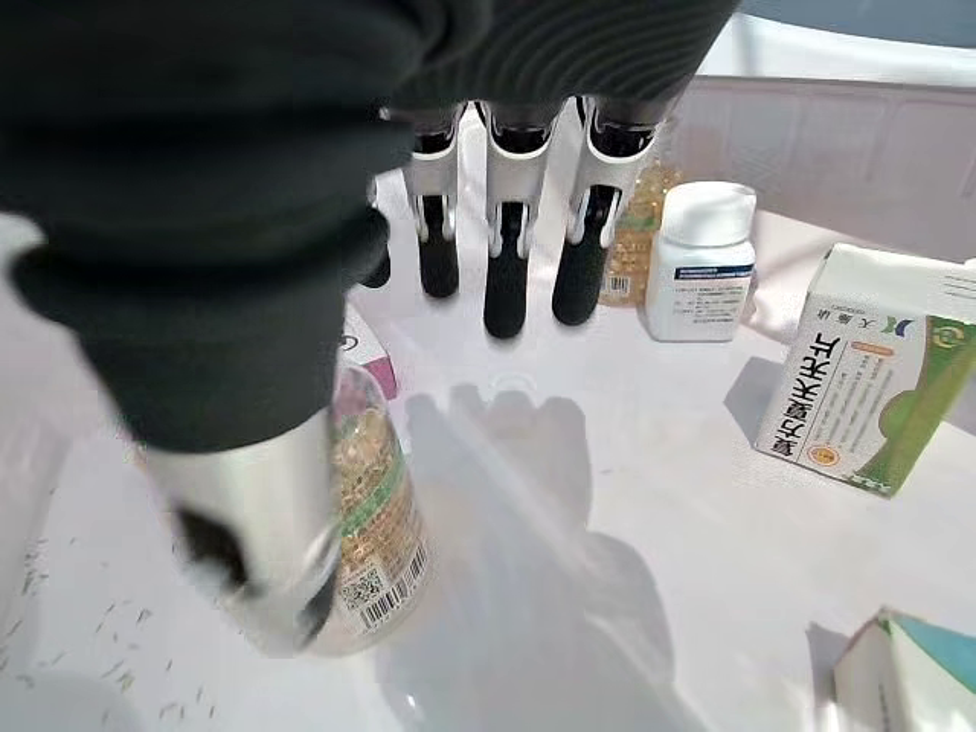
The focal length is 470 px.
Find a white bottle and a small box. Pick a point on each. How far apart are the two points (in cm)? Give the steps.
White bottle: pixel (699, 260), depth ≈ 21.2 cm
Small box: pixel (860, 366), depth ≈ 14.0 cm
Difference in the image plane ≈ 5.1 cm
Depth difference = 21.2 - 14.0 = 7.2 cm
Straight-line distance = sqrt(difference in the image plane^2 + depth difference^2) = sqrt(5.1^2 + 7.2^2) = 8.8 cm
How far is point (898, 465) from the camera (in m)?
0.146
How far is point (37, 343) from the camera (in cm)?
21.7
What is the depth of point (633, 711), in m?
0.123
